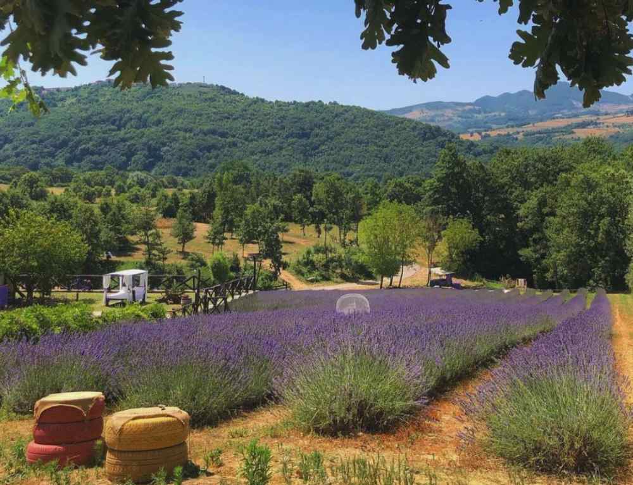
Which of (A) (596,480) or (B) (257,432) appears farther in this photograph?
(B) (257,432)

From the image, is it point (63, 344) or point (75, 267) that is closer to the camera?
point (63, 344)

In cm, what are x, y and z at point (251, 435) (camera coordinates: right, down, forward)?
(-57, 169, 512)

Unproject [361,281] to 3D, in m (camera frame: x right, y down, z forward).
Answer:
(3.44, 3.03, 45.19)

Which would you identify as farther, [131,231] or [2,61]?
[131,231]

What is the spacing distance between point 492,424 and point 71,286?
26.8 meters

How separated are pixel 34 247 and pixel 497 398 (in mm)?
21153

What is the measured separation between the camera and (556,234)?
43.0 m

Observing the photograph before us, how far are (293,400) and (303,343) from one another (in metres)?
1.83

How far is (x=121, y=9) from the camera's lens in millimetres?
1445

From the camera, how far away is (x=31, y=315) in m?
8.88

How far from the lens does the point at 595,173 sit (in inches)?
1688

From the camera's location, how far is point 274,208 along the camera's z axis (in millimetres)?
60969

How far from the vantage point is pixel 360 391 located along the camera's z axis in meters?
5.09

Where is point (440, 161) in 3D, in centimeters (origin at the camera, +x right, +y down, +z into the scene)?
(1145, -746, 5391)

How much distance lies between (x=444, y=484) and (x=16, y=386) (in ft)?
15.3

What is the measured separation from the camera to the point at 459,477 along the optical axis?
3863 mm

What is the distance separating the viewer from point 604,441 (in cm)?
400

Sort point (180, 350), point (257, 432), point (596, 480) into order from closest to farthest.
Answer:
point (596, 480)
point (257, 432)
point (180, 350)

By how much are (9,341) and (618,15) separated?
8.26m

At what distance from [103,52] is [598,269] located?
141ft

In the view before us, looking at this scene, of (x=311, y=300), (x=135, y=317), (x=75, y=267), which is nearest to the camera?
(x=135, y=317)

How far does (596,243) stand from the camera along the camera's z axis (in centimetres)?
4047
